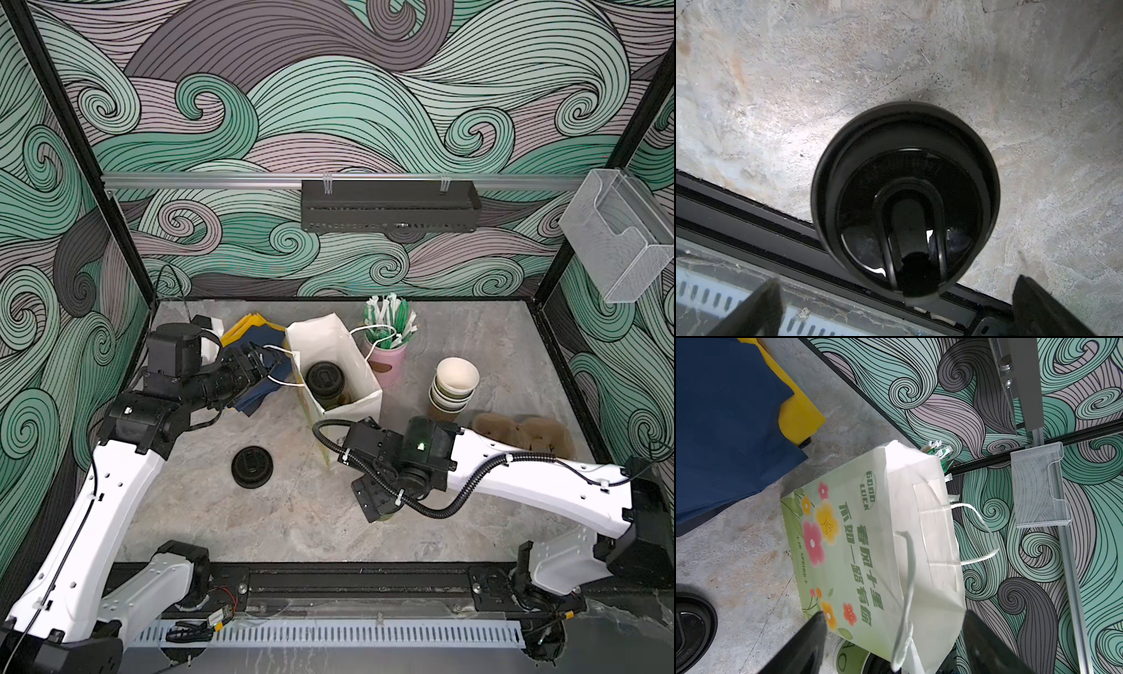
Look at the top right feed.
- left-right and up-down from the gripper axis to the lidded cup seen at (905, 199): right: 0 inches, up: 1 inch
